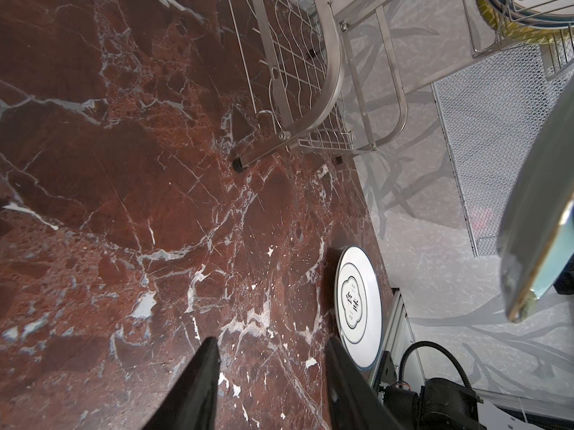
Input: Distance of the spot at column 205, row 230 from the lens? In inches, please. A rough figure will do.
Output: Looks like 10 inches.
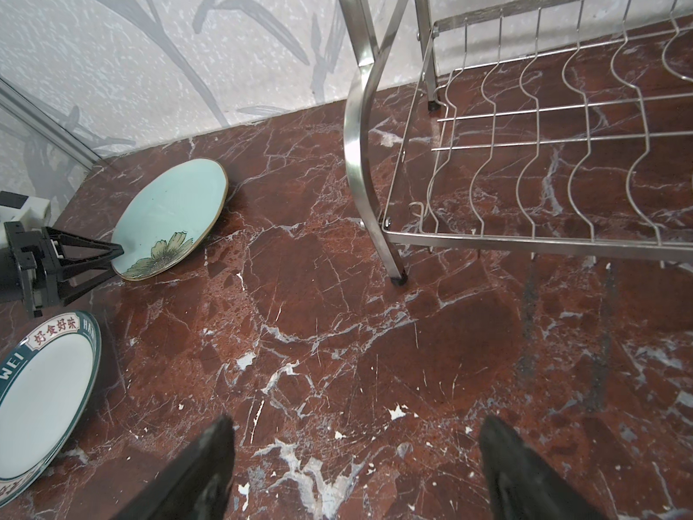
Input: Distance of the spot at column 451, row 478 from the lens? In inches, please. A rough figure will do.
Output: Looks like 8 inches.
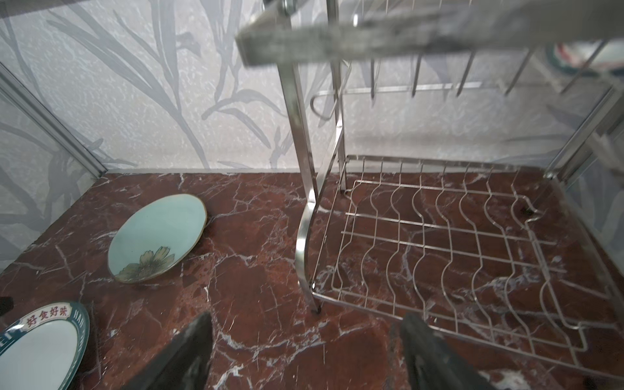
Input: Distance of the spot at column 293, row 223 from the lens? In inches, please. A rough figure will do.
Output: Looks like 17 inches.
